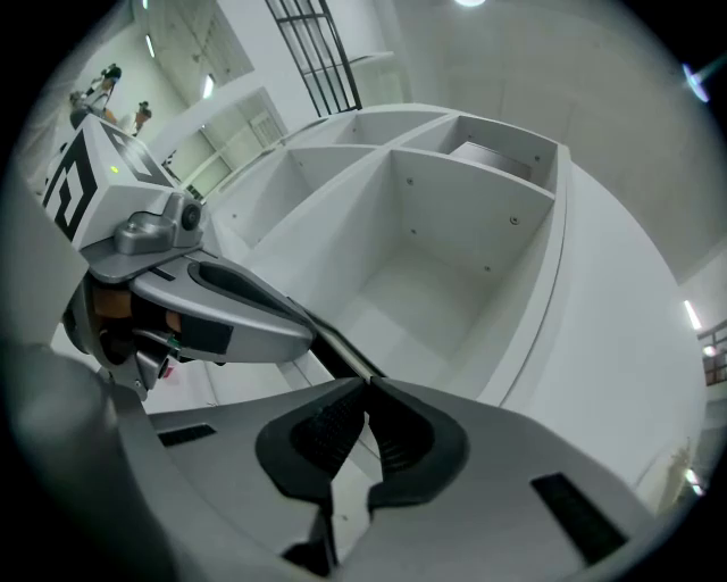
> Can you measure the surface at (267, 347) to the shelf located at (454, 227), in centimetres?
Straight line: 34.7 cm.
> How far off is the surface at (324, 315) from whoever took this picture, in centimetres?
The depth is 37.7 cm.
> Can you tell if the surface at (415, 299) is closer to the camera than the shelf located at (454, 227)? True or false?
False.
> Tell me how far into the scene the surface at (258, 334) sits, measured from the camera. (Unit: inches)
3.2 in.
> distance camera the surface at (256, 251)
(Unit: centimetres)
Roughly 20.5 cm.
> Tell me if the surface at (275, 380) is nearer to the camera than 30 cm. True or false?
False.
